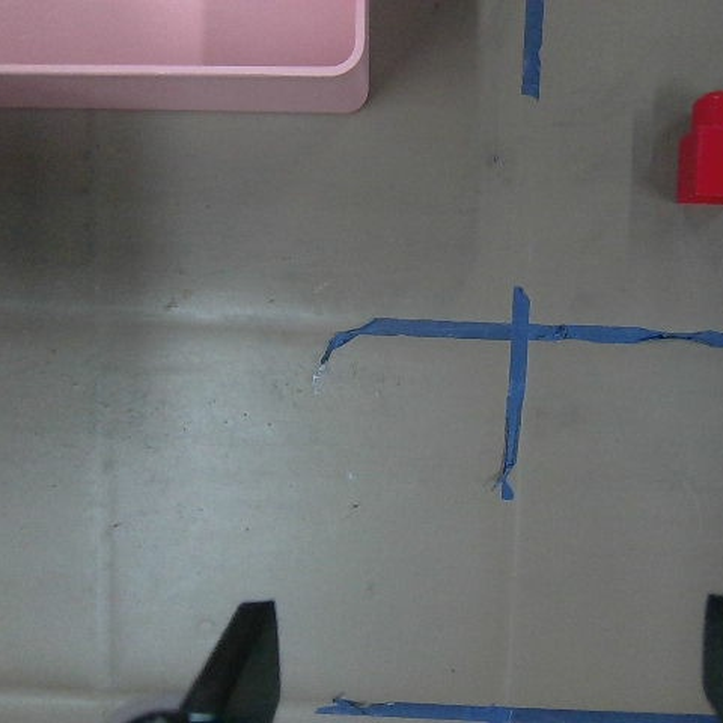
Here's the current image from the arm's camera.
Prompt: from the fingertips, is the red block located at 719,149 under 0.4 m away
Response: Yes.

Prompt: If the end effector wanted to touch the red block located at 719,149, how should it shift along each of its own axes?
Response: 0.139 m right; 0.151 m up; 0.225 m forward.

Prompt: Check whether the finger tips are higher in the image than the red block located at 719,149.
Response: No.

